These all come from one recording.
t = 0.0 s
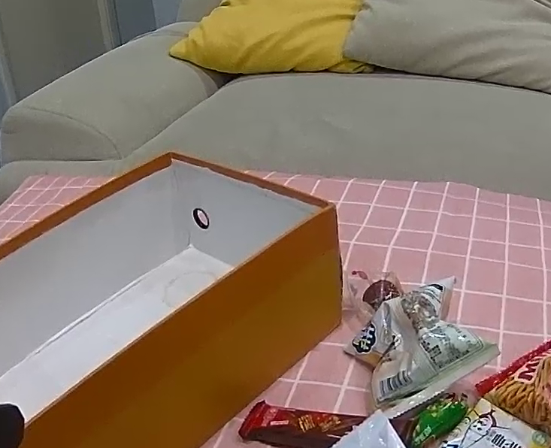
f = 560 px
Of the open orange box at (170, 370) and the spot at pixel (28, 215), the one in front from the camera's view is the open orange box at (170, 370).
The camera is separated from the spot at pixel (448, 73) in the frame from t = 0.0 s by 0.97 meters.
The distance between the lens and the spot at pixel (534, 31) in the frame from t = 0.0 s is 0.93 meters.
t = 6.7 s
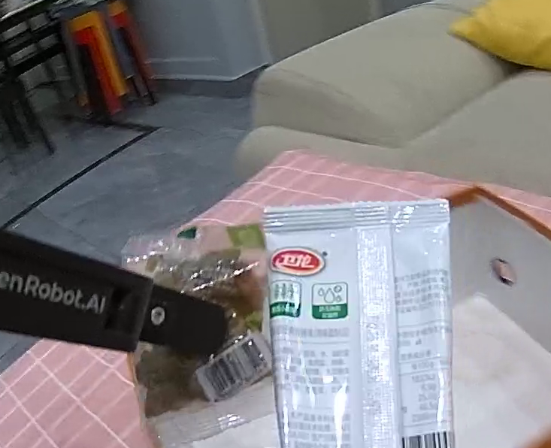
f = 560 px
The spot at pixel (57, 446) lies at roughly 0.45 meters from the camera.
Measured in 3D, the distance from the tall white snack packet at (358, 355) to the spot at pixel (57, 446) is 0.42 meters.
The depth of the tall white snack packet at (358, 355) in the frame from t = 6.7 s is 0.13 meters.
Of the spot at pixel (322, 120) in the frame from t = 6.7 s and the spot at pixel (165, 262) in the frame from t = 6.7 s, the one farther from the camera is the spot at pixel (322, 120) in the frame from t = 6.7 s.
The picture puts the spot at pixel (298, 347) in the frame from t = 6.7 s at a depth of 0.14 meters.
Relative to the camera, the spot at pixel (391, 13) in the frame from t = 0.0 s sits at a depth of 0.98 meters.
